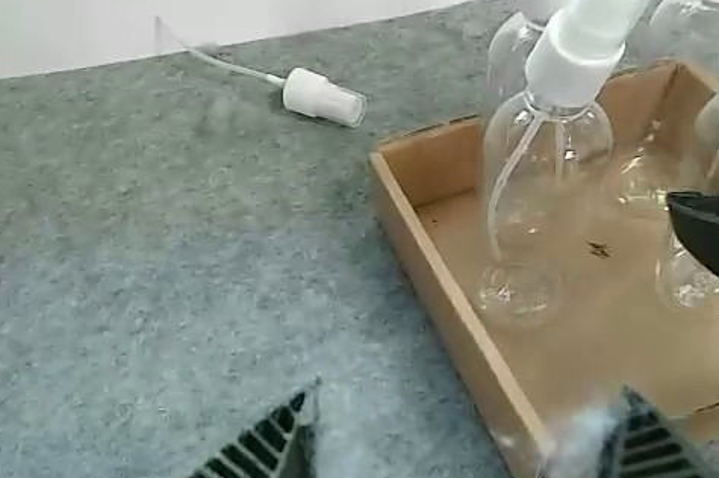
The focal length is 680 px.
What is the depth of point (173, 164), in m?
0.362
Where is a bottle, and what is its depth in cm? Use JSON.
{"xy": [547, 141], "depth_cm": 21.4}
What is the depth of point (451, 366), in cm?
27.2
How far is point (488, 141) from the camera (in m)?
0.235
